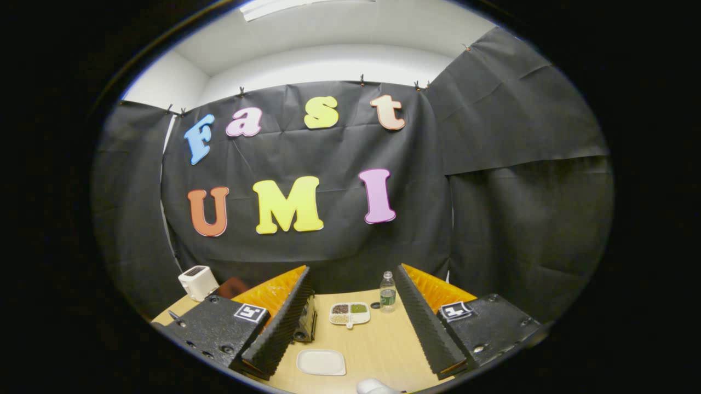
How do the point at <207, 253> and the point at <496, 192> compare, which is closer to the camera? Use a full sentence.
When the point at <207, 253> and the point at <496, 192> are compared by distance to the camera, the closer is the point at <496, 192>.
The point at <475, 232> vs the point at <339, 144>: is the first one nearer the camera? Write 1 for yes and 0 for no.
1
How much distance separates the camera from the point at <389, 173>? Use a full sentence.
The distance from the camera to the point at <389, 173> is 36.2 inches.
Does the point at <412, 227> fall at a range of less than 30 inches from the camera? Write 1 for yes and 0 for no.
0
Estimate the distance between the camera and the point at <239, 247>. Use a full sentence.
The camera sees the point at <239, 247> at a depth of 30.9 inches.
